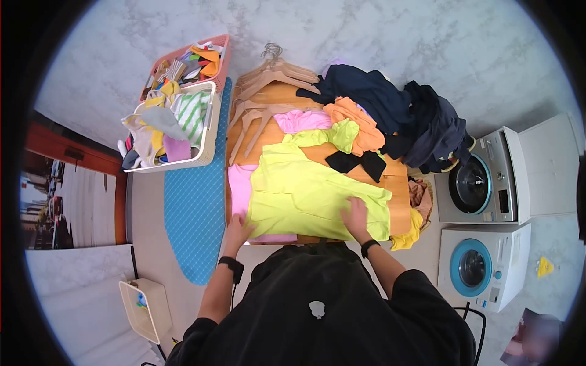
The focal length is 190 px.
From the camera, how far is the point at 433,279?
154.3 cm

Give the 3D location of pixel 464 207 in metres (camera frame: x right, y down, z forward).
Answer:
(1.333, 0.084, 1.156)

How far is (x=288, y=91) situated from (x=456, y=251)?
1.76 meters

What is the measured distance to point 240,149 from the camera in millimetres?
716

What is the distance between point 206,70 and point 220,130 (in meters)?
0.27

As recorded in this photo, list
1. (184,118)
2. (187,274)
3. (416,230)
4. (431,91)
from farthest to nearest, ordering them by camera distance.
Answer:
1. (416,230)
2. (431,91)
3. (187,274)
4. (184,118)

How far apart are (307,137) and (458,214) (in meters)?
1.48

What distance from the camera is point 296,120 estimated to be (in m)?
0.69

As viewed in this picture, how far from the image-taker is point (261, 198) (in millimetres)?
665

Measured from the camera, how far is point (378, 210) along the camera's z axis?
2.360 feet

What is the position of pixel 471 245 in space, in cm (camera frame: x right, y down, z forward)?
(138.1, 40.3, 107.2)

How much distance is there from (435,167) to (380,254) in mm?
530

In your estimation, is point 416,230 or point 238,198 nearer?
point 238,198

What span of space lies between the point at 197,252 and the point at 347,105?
796mm

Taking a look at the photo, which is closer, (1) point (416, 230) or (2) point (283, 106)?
(2) point (283, 106)

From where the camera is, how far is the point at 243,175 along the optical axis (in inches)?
26.64

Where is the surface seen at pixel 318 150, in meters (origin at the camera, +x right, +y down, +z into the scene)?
(0.050, -0.183, 0.723)

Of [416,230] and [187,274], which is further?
[416,230]

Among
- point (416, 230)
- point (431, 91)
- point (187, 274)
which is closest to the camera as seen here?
point (187, 274)

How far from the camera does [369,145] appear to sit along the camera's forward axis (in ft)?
2.21

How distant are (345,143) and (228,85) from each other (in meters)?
0.57

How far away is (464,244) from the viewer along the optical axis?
1.16 meters

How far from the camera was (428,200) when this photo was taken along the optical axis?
35.71 inches
